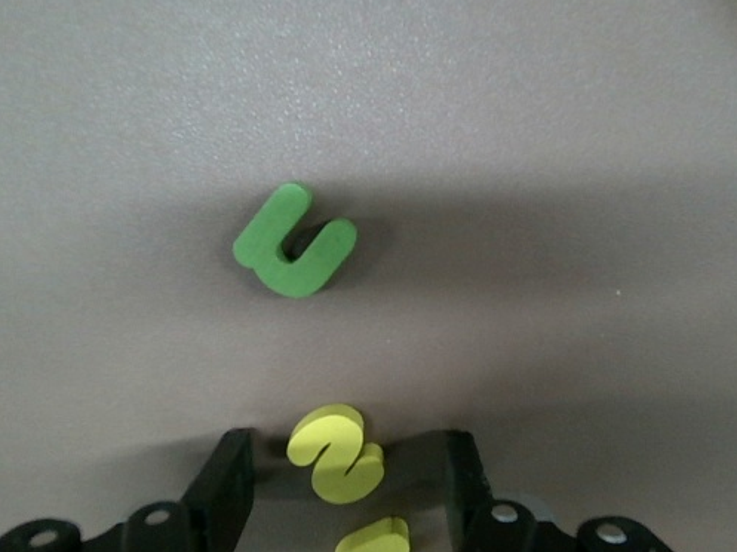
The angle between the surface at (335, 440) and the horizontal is 5 deg.
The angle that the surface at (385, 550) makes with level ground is 2 deg.
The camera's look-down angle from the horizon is 78 deg.
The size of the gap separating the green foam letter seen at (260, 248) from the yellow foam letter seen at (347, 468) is 3.0 cm.
